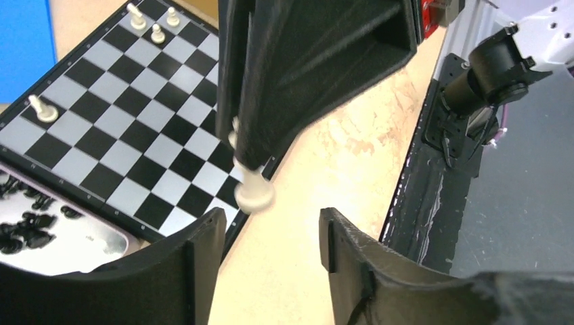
Tell me the sideways offset of the cream-white pawn located at [47, 112] relative to the end effector. [inches] Format: JSON Use signs: + is right.
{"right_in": -9.9}
How far left or right should I steer the arm to line up with the board located at [130, 155] in inches? Format: JSON Use signs: + is right.
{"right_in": -6.9}
